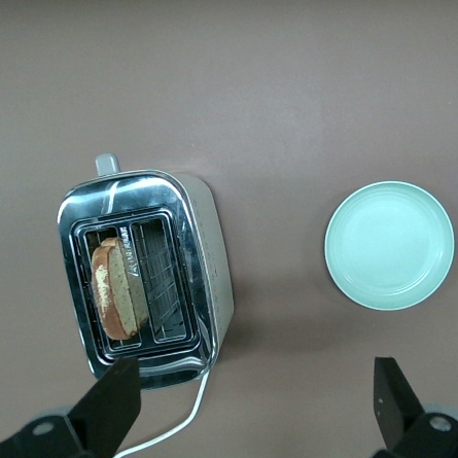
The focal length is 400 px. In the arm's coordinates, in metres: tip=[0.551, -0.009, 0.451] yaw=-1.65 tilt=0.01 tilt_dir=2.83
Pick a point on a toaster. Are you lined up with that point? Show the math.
Toaster: at (162, 213)
Spot straight below the gripper: (277, 226)
Error right in the image ~ -0.123 m
Error up in the image ~ 0.039 m
Image right, in the arm's axes = (cos(yaw), sin(yaw)) = (cos(-1.65), sin(-1.65)) = (-0.079, -0.997)
Image up, in the arm's axes = (-sin(yaw), cos(yaw)) = (0.997, -0.079)
Move = error right * image right + error up * image up = -0.123 * (-0.079, -0.997) + 0.039 * (0.997, -0.079) = (0.049, 0.120) m
Goal = tip + move = (0.551, -0.009) + (0.049, 0.120) = (0.600, 0.111) m
Distance to move = sqrt(0.049**2 + 0.120**2) = 0.130 m
Lined up (within 0.02 m)? 0.130 >= 0.02, so no
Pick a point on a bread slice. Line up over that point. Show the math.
Bread slice: at (118, 292)
Spot straight below the gripper: (277, 226)
Error right in the image ~ -0.160 m
Error up in the image ~ -0.038 m
Image right, in the arm's axes = (cos(yaw), sin(yaw)) = (cos(-1.65), sin(-1.65)) = (-0.079, -0.997)
Image up, in the arm's axes = (-sin(yaw), cos(yaw)) = (0.997, -0.079)
Move = error right * image right + error up * image up = -0.160 * (-0.079, -0.997) + (-0.038) * (0.997, -0.079) = (-0.025, 0.163) m
Goal = tip + move = (0.551, -0.009) + (-0.025, 0.163) = (0.526, 0.154) m
Distance to move = sqrt((-0.025)**2 + 0.163**2) = 0.165 m
Lined up before the move (within 0.02 m)? 0.165 >= 0.02, so no
